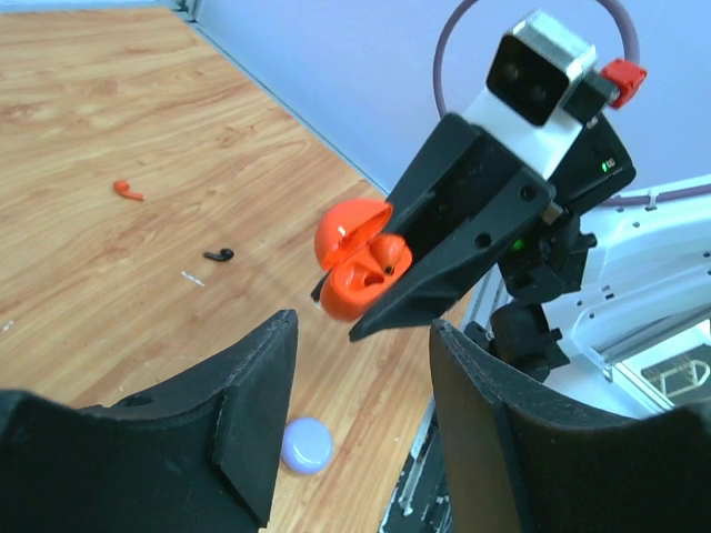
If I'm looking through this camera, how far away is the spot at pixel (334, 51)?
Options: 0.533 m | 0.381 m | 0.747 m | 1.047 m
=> 0.747 m
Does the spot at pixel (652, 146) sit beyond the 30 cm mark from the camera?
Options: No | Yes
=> Yes
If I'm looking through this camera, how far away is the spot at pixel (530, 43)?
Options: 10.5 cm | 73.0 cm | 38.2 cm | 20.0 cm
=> 20.0 cm
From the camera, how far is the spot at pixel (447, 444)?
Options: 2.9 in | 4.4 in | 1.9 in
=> 4.4 in
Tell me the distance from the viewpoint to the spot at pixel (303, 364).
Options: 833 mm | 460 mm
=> 460 mm
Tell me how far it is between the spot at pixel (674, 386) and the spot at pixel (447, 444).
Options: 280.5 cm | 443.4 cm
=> 280.5 cm
